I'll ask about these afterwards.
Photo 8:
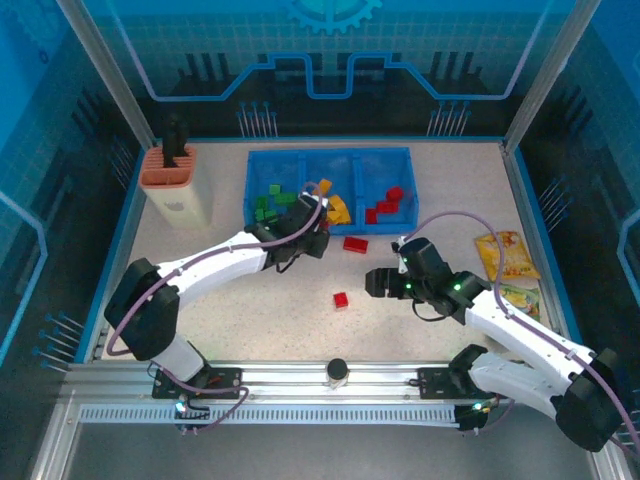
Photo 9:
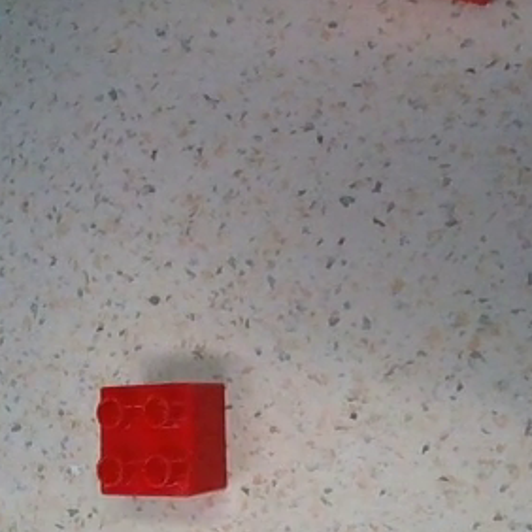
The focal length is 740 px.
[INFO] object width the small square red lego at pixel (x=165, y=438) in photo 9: 4cm
